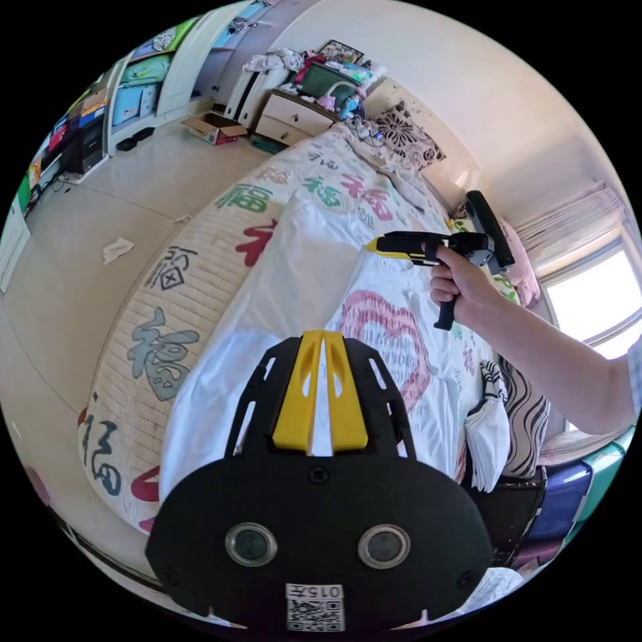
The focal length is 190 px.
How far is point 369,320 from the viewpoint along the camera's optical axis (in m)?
0.306

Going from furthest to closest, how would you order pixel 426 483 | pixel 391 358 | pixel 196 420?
pixel 391 358 > pixel 196 420 > pixel 426 483

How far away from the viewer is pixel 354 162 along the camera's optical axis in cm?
57.2

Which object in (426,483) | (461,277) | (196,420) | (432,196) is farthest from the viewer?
(432,196)

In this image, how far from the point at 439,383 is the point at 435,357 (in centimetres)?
6.3

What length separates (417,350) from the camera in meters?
0.359

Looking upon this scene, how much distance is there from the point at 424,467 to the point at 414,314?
0.388 meters

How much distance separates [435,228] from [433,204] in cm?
46.9

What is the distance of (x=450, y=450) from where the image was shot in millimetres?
337

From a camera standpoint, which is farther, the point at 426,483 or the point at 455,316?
the point at 455,316

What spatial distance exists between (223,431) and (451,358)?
53.6 cm

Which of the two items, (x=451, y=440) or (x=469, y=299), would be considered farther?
(x=451, y=440)

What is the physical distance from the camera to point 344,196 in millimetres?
411

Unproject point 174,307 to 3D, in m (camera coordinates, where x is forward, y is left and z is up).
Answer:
(0.163, 0.160, 0.021)

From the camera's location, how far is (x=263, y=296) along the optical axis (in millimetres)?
213

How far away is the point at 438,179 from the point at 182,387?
2.133 meters

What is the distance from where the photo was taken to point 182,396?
0.446 feet

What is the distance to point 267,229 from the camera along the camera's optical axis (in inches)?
10.12

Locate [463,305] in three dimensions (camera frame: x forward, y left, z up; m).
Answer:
(0.195, -0.174, 0.027)

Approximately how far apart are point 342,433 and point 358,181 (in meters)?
0.680

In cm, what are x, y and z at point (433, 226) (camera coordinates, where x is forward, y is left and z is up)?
(80.7, -58.1, 53.4)

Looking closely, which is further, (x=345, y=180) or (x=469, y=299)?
(x=345, y=180)

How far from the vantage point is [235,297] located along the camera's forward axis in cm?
20.1
